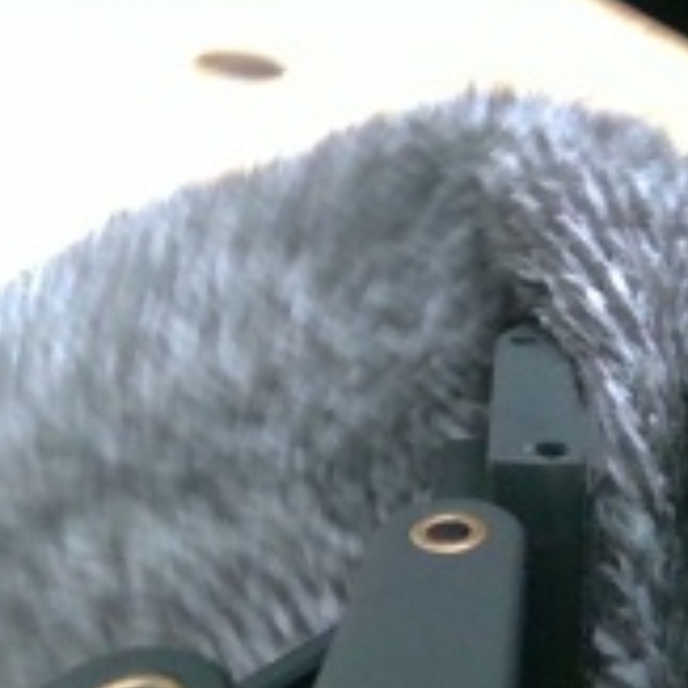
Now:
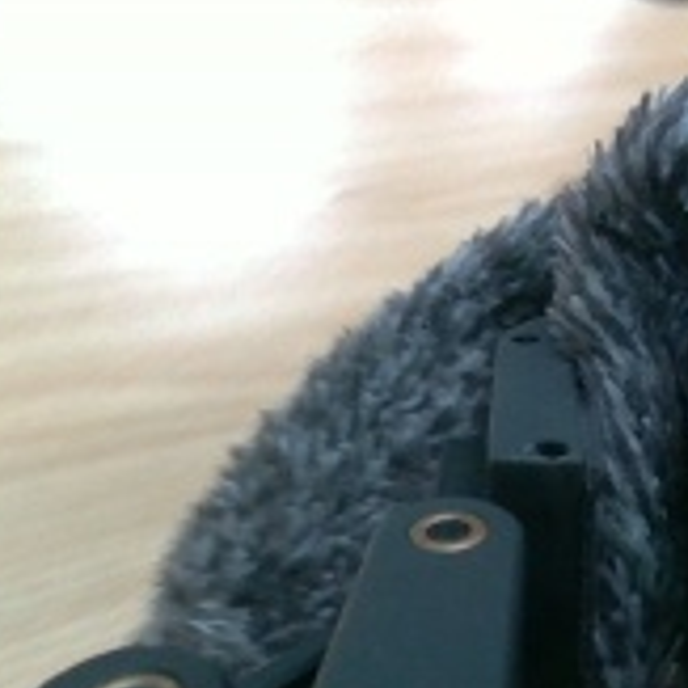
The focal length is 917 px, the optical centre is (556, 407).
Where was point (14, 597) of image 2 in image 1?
out of view
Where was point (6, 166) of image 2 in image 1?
out of view
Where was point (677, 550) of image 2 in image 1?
moved
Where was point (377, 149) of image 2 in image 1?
out of view
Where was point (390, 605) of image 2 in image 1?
on the gripper
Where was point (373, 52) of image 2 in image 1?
out of view
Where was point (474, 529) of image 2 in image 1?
on the gripper
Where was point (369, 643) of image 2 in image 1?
on the gripper
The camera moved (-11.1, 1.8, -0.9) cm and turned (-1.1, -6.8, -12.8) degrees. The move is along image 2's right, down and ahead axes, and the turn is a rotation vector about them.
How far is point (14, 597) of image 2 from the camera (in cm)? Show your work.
Match in image 1: out of view, so can't triangulate
Depth ≈ 18.4 cm
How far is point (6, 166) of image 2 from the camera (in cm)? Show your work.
Match in image 1: out of view, so can't triangulate
Depth ≈ 26.1 cm
